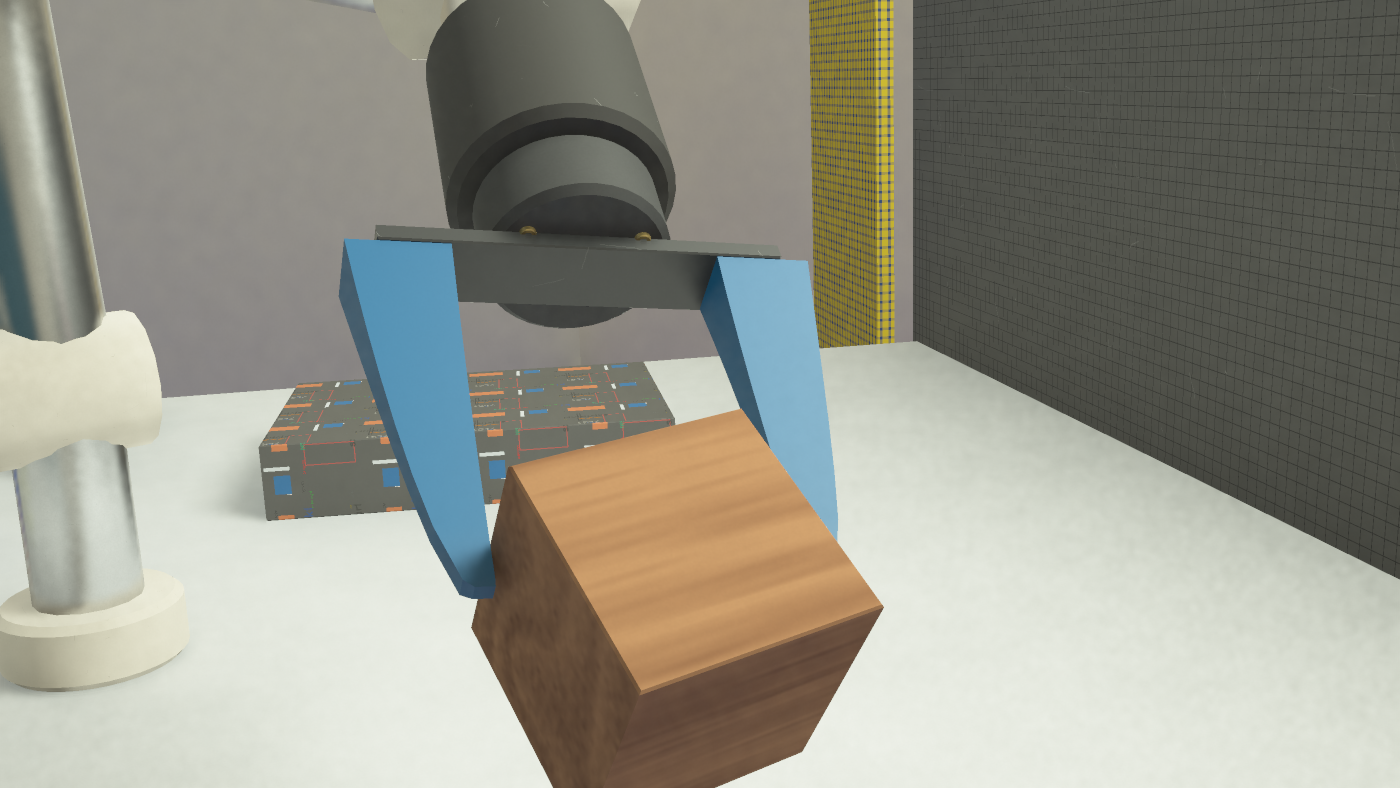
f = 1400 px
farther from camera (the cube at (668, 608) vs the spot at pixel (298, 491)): spot at pixel (298, 491)
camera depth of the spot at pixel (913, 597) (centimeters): 79.2
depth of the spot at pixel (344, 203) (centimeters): 503.7
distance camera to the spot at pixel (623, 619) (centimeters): 28.6
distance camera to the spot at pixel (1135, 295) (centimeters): 105.9
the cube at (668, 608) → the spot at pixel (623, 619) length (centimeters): 1.0
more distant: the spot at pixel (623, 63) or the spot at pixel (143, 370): spot at pixel (143, 370)
